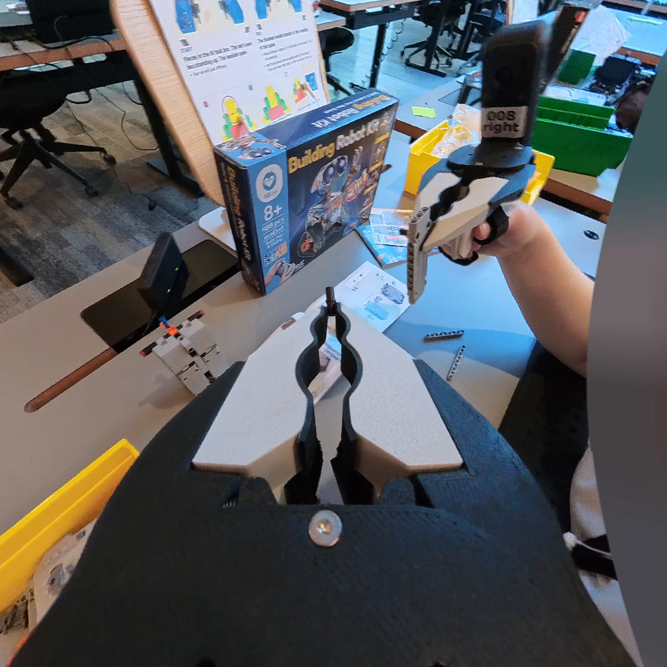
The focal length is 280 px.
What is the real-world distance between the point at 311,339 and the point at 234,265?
48.3 cm

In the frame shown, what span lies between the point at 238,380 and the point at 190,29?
0.450m

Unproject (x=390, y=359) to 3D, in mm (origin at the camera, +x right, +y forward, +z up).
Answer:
(19, 96, -9)

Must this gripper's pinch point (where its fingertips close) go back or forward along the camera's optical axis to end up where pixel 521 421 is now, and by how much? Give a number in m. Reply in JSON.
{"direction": "forward", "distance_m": 0.232}

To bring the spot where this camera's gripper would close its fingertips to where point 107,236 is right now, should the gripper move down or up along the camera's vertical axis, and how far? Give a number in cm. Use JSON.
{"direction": "up", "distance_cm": 52.8}

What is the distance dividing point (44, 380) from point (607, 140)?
1.277 meters

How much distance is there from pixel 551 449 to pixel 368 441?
424 mm

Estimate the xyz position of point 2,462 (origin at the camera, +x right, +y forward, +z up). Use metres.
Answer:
(-0.390, 0.330, -0.152)

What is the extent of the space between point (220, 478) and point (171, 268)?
1.668ft

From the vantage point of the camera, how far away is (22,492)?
1.037ft

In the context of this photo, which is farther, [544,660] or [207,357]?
[207,357]

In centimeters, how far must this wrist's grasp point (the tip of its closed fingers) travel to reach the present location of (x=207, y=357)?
25.9

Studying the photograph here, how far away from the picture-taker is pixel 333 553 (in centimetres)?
4.7

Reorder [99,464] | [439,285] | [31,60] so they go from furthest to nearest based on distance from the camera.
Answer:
[31,60]
[439,285]
[99,464]

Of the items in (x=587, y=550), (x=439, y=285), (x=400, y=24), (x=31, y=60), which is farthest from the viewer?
(x=400, y=24)

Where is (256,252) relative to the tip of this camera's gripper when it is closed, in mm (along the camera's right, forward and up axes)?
(-113, 258, 104)

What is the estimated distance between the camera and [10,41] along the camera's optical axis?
0.963 m

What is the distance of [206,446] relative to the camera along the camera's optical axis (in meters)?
0.069

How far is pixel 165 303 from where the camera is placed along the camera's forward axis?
1.534 feet

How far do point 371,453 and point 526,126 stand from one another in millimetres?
334

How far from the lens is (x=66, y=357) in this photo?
40.7cm

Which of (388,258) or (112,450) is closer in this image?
(112,450)

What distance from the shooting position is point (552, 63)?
87.9 centimetres

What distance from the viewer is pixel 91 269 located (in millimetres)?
1418

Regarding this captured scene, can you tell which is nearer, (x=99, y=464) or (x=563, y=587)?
(x=563, y=587)

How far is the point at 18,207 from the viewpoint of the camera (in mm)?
1627

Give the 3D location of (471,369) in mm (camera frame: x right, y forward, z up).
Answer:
(220, 447, -57)
